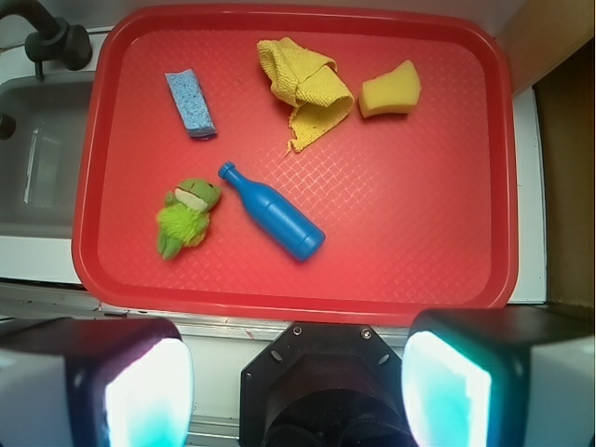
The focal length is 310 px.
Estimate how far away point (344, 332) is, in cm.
27.9
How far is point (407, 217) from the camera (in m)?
0.301
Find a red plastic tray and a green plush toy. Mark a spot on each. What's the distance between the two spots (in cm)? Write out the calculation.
Red plastic tray: pixel (419, 270), depth ≈ 29.6 cm
Green plush toy: pixel (187, 217), depth ≈ 27.6 cm
Gap in the image plane ≈ 22.5 cm
Depth gap = 29.6 − 27.6 = 2.0 cm
Total distance = √(gap in the image plane² + depth gap²) = √(22.5² + 2.0²) = 22.6 cm
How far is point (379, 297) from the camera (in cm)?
29.4
